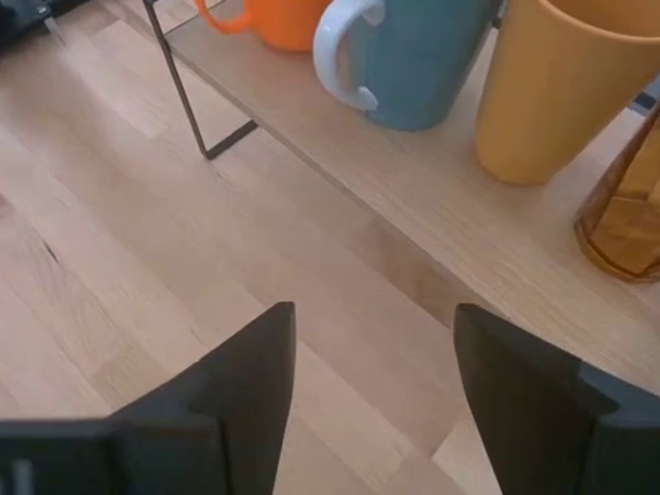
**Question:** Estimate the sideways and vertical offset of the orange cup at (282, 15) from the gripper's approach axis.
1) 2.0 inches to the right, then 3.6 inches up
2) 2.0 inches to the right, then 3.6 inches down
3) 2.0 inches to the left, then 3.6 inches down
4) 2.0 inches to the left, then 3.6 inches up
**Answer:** 4

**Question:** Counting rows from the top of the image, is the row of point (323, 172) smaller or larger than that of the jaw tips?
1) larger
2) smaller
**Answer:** 2

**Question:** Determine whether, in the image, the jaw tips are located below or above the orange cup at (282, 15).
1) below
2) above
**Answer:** 1

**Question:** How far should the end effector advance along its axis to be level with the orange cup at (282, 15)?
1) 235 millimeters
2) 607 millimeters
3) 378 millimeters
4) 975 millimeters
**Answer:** 1

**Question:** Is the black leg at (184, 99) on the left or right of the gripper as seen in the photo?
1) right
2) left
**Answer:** 2

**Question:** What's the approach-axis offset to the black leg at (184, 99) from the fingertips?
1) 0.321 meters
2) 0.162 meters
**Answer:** 1

